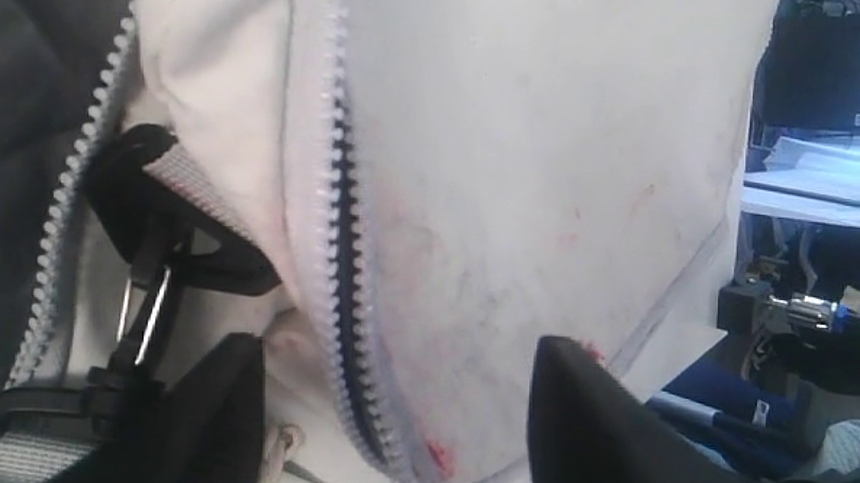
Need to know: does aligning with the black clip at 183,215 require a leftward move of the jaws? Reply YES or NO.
YES
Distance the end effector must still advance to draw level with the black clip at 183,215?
approximately 2.5 centimeters
